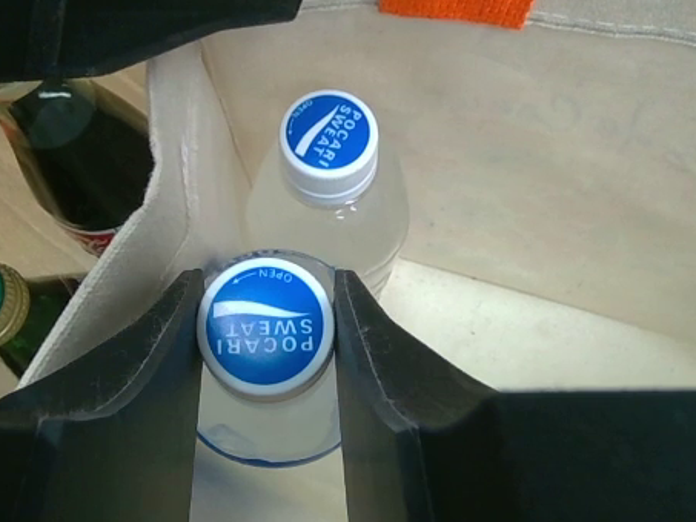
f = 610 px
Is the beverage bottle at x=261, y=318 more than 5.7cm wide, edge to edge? No.
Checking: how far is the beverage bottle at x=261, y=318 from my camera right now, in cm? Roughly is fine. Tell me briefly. 12cm or so.
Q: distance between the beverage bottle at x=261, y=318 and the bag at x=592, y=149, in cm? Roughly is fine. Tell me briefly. About 16cm, straight-line.
